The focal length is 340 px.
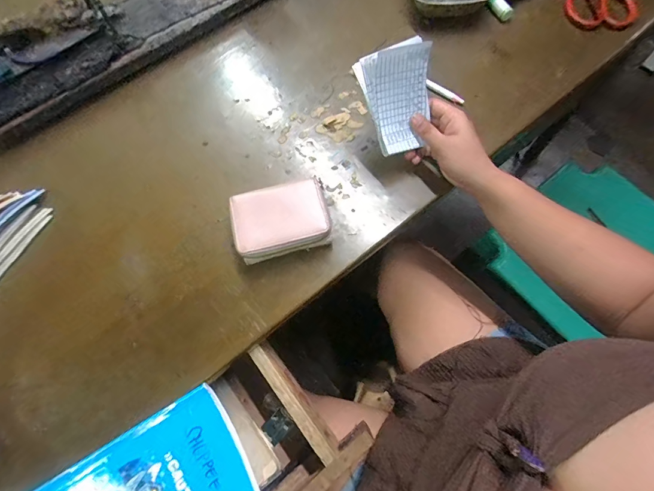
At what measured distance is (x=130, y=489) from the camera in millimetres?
336

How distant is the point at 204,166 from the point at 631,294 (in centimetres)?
52.1

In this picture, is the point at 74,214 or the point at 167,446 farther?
the point at 74,214

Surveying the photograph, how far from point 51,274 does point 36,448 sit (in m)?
0.19

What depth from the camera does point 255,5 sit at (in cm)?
58.0

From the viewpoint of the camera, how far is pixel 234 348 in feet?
1.25

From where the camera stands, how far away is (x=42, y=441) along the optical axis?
36.1 centimetres

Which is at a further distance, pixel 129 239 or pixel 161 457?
pixel 129 239

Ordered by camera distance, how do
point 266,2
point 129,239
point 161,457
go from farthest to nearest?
point 266,2, point 129,239, point 161,457

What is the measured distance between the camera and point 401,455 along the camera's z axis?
374 mm

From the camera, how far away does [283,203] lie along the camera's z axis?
40.1 cm

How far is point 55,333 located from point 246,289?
8.78 inches

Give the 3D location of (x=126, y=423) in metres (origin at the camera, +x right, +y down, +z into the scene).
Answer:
(-0.209, 0.186, 0.362)

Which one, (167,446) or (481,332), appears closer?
(167,446)

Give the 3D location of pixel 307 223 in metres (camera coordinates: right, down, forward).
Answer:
(-0.021, -0.026, 0.388)

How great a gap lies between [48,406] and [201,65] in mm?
506

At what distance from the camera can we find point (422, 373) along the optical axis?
479mm

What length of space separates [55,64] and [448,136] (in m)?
0.56

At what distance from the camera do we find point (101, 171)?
18.87 inches

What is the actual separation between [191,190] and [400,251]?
36.3cm

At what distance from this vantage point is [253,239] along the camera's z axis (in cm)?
38.5

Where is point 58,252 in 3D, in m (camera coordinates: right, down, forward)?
(-0.341, 0.008, 0.442)

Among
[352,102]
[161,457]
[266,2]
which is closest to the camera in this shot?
[161,457]
